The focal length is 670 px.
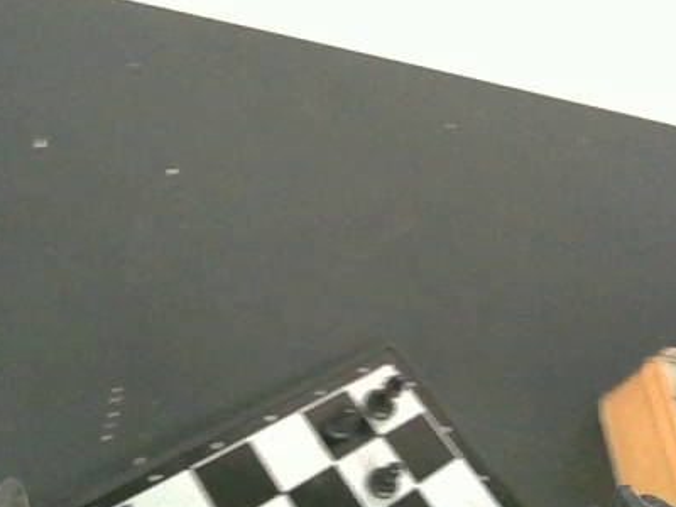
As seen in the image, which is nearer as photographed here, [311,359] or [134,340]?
[134,340]

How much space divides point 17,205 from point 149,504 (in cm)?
20.6

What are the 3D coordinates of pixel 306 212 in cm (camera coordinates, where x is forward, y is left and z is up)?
(45.8, 2.2, 2.8)

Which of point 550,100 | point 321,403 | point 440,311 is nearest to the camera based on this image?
point 321,403

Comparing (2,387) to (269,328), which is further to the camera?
(269,328)

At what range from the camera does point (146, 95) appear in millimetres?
488

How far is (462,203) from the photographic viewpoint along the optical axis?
51.3 cm

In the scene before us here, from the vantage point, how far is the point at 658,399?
0.371 metres

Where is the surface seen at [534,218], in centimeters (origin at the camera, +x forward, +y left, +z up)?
(52.7, -15.4, 2.7)

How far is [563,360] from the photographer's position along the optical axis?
0.439m

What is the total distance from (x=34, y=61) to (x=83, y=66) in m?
0.034

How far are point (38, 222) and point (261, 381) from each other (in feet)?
0.538

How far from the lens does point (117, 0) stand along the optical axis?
555mm

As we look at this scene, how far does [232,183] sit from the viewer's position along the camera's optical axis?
455 millimetres

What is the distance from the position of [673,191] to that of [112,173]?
1.596 ft

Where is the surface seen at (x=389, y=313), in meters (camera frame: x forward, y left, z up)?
(0.422, -0.033, -0.039)

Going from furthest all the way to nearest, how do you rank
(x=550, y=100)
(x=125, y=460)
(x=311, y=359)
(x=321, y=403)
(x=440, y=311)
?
(x=550, y=100)
(x=440, y=311)
(x=311, y=359)
(x=321, y=403)
(x=125, y=460)

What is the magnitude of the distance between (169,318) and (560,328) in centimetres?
26.3

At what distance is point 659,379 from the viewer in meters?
0.376

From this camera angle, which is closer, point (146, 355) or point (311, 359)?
point (146, 355)

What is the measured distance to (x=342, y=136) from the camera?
52.3 centimetres

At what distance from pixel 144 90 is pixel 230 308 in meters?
0.200

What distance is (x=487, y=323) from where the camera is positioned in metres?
0.440
